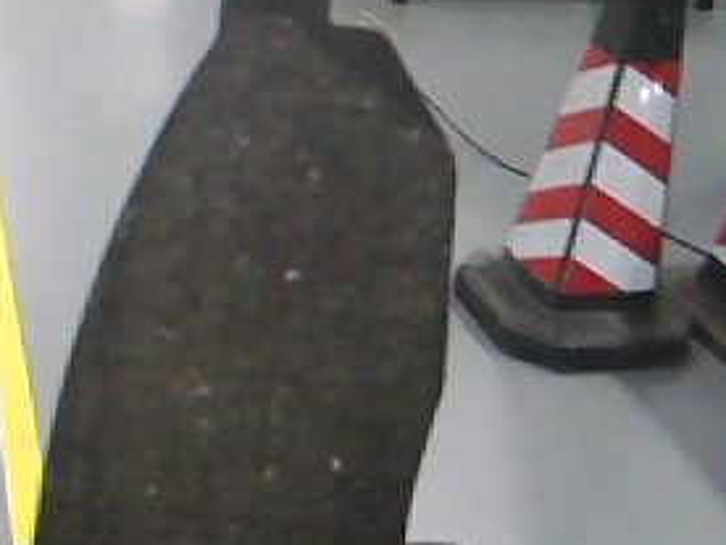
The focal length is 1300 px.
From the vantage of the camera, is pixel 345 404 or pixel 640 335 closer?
pixel 345 404

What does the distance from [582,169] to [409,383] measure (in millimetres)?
2039

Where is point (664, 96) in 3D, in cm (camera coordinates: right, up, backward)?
(47.4, 27.9, -213.7)

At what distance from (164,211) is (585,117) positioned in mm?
2053

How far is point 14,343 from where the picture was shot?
1.982 metres

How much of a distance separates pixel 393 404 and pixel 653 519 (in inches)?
68.96

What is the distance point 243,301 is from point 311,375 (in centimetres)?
1.4

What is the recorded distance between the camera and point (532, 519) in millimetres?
1807

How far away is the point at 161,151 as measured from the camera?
0.537 feet

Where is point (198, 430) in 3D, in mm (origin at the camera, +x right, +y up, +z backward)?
(-23, -22, -176)

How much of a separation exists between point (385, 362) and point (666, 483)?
183.4 centimetres

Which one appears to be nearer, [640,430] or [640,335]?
[640,430]

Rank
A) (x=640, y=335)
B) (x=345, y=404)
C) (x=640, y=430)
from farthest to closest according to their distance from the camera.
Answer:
(x=640, y=335), (x=640, y=430), (x=345, y=404)

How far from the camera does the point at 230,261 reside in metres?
0.180

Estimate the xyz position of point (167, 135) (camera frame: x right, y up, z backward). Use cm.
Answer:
(-2.5, 1.8, -16.5)

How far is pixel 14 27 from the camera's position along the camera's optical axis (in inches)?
131.84

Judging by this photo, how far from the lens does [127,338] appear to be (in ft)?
0.574

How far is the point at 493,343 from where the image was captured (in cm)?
222.1

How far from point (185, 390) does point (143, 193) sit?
0.029 m

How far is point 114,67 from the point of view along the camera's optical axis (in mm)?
3164

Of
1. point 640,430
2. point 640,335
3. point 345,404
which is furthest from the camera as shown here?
point 640,335

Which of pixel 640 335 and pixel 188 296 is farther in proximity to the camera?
pixel 640 335

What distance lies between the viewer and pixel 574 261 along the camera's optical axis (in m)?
2.209
